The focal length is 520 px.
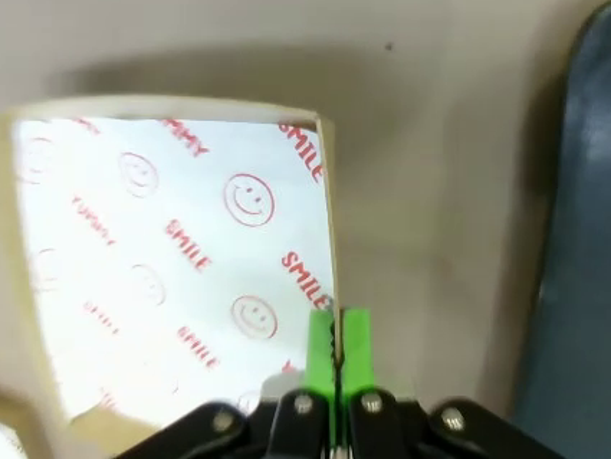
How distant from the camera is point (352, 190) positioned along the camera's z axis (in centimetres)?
21.0

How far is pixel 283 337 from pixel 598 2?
0.173 m

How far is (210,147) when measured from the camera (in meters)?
0.151

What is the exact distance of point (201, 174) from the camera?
15.6 centimetres

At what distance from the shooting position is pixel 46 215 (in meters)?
0.183

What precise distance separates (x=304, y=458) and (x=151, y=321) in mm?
114

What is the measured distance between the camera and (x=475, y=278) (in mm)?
217

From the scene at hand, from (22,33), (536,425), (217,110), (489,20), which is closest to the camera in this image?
(217,110)

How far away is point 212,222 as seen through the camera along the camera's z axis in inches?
6.35

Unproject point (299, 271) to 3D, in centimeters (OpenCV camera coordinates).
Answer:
(-0.2, 1.3, 15.9)

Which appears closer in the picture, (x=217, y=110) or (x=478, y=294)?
(x=217, y=110)

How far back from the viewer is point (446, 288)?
0.724 ft

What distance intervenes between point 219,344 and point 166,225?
4.7 cm

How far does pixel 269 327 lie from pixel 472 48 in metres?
0.126

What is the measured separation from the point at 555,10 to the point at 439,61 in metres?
0.051

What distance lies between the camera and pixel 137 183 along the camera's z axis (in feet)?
0.537

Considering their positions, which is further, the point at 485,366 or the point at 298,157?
the point at 485,366

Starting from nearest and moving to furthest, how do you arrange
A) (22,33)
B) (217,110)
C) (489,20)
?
1. (217,110)
2. (489,20)
3. (22,33)

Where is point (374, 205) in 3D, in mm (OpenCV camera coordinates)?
(28, -10, 211)

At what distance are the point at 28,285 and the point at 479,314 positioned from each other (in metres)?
0.197

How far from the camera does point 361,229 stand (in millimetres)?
216

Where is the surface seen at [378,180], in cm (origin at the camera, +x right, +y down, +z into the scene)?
(2.9, -1.9, 20.7)

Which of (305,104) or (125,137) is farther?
(305,104)
